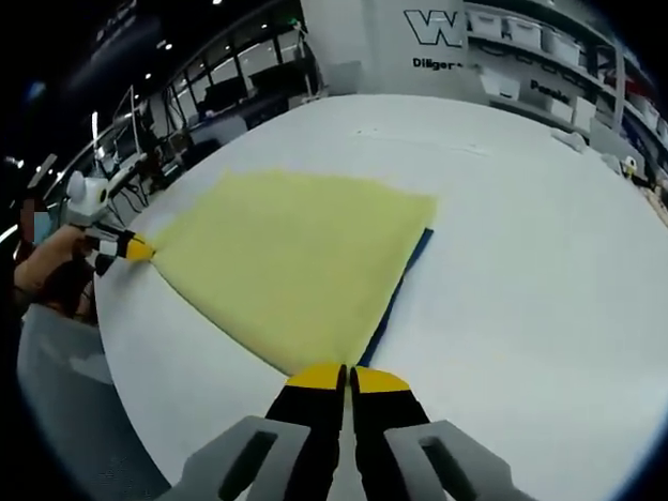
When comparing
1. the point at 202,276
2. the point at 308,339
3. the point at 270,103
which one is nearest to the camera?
the point at 308,339

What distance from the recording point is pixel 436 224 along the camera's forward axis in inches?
8.06

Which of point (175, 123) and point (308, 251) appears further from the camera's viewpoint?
point (175, 123)

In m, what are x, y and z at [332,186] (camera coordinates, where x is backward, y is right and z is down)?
(-0.269, -0.002, -0.078)

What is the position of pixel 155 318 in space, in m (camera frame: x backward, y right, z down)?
(-0.189, -0.204, 0.073)

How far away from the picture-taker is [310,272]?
17.8cm

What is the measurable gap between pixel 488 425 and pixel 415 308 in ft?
0.330

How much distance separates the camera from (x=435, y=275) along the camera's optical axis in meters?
0.166

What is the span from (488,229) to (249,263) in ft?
0.771

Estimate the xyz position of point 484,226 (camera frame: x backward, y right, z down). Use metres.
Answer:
(-0.191, 0.151, -0.026)

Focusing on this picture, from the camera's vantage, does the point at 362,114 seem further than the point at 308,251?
Yes

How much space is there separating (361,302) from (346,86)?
2.284 meters

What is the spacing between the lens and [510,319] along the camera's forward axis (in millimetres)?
124

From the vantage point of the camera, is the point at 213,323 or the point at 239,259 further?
the point at 239,259

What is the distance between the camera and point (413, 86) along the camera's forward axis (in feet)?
6.119

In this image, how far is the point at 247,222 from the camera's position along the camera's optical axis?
0.249 meters

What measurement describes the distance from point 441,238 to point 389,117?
458 mm

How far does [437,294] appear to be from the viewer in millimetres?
154

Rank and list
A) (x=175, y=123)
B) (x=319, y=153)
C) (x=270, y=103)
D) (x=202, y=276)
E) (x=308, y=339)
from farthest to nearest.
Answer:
(x=175, y=123)
(x=270, y=103)
(x=319, y=153)
(x=202, y=276)
(x=308, y=339)

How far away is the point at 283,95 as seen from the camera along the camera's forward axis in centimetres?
195.0

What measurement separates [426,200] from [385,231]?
0.073m

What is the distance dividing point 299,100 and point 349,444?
2633 mm

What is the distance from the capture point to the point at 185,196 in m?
0.404
